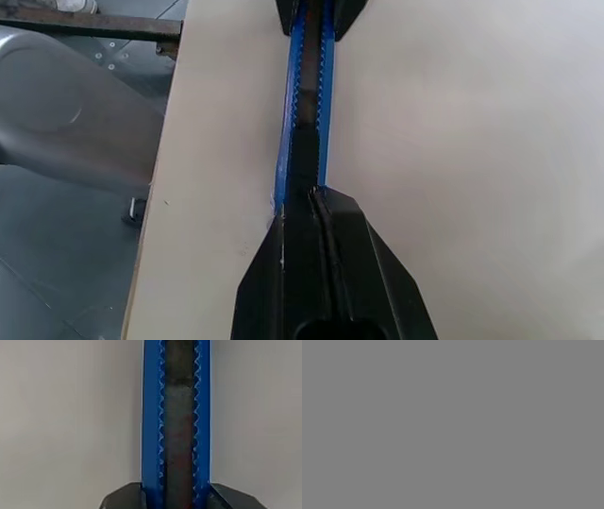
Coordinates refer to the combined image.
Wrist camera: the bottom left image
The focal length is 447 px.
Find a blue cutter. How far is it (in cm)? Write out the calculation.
Position in the image: (175, 412)
Edge pixels: (141, 441), (209, 442)
Size in the image = sqrt((209 - 141)**2 + (442 - 441)**2) = 68 px
Actual size ~ 1.4 cm
Distance = focal length * actual size / size in the image = 447 * 1.4 / 68 = 9.2 cm
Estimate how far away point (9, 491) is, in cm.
10.2
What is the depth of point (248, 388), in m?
0.107
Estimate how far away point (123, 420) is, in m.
0.099
